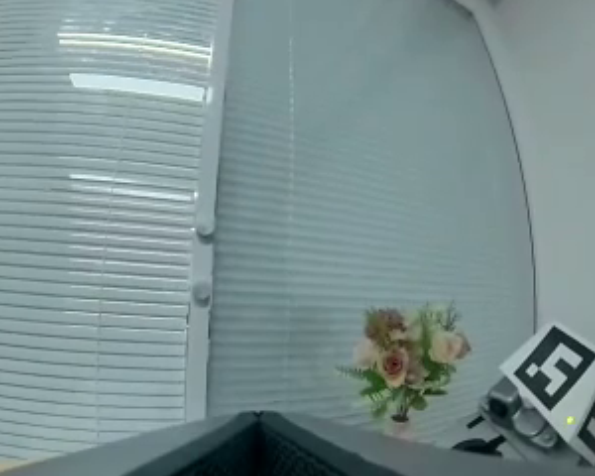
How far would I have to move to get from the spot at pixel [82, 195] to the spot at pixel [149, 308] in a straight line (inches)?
~9.1 inches

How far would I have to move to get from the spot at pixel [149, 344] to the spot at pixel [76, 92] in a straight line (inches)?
~19.6 inches

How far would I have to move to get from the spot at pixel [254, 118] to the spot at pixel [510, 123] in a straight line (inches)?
~41.9 inches

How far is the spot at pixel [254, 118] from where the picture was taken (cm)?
~60.5 centimeters

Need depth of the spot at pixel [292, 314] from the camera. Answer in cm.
~55.4 centimeters

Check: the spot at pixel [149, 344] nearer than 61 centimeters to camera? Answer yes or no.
yes

